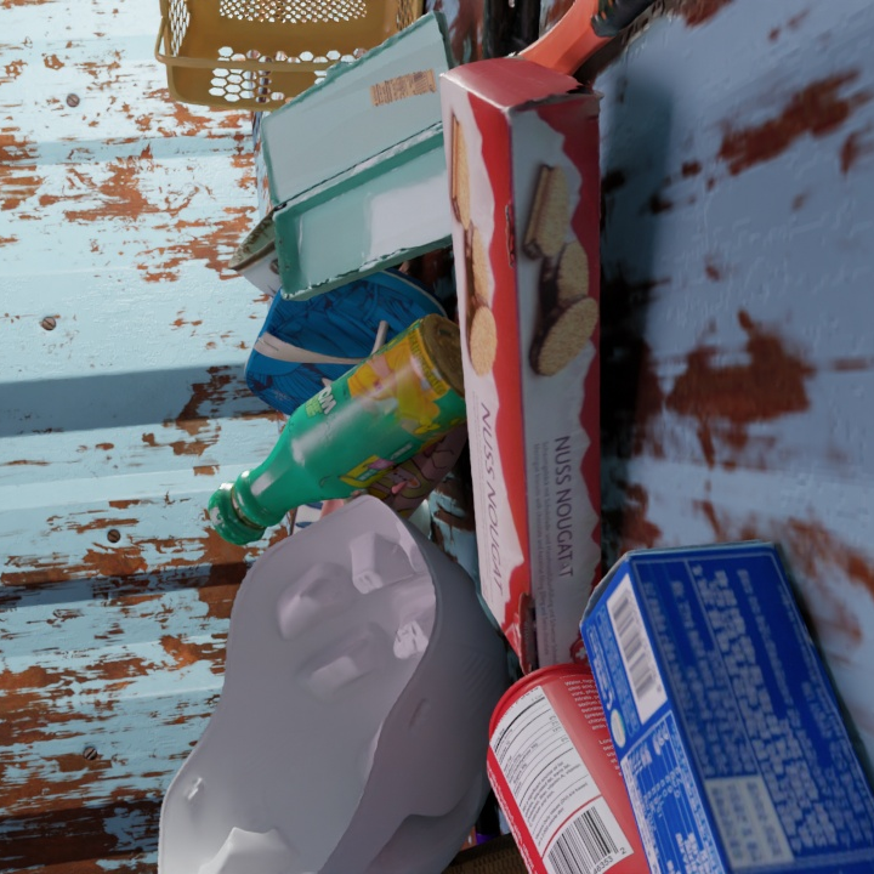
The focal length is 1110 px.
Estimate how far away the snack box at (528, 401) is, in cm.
48.9
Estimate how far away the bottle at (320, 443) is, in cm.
71.5
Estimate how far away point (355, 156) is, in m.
0.706
